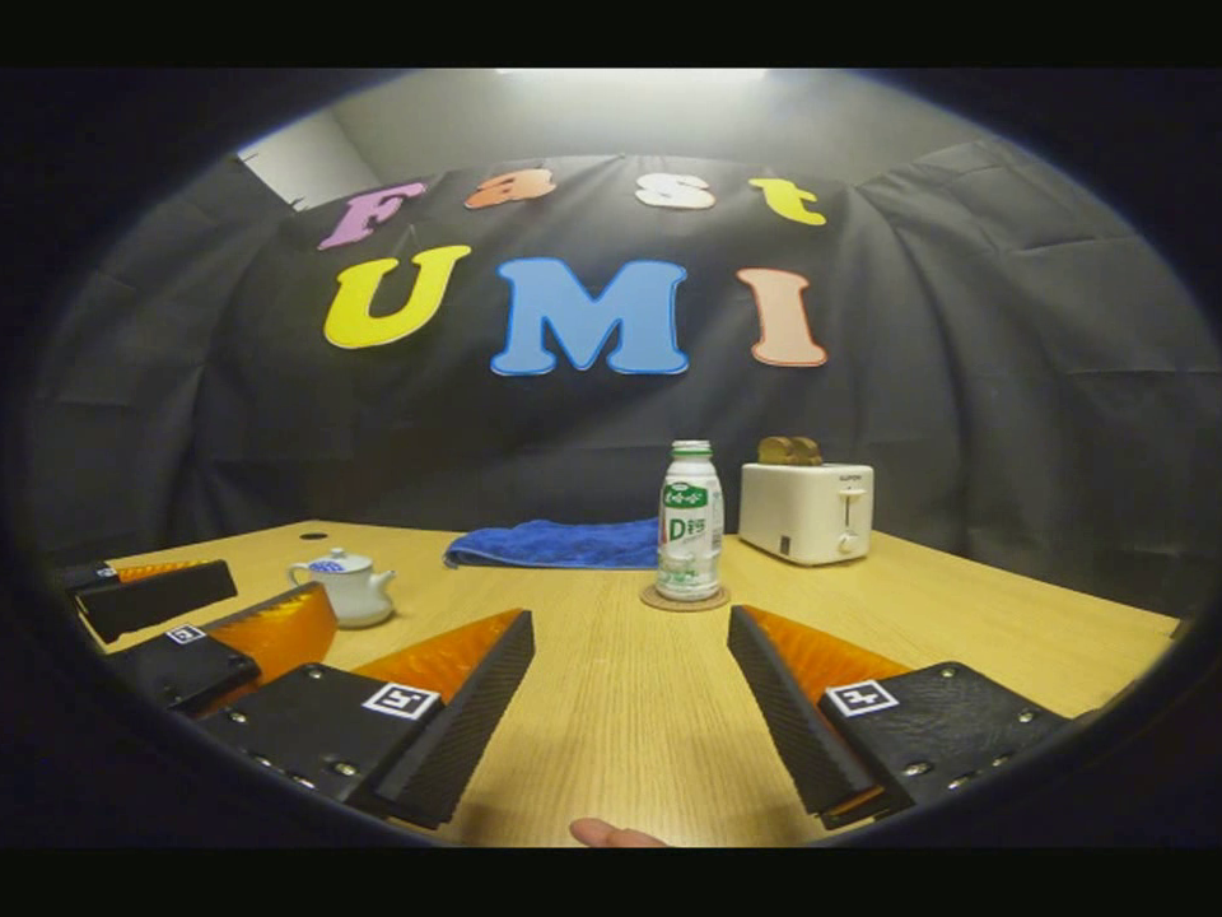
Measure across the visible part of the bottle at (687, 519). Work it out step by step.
True size ≈ 6.3 cm
Edges: (659, 519), (723, 521)
Size in the image = sqrt((723 - 659)^2 + (521 - 519)^2) = 64 px
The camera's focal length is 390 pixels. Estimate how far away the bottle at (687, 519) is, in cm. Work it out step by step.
Depth = focal length * true size / size in the image = 390 * 6.3 / 64 = 38.4 cm
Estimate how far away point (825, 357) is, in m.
0.61
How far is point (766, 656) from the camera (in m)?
0.10
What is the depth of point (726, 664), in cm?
24.2
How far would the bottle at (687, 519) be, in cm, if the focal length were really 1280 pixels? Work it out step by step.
Depth = focal length * true size / size in the image = 1280 * 6.3 / 64 = 126.0 cm
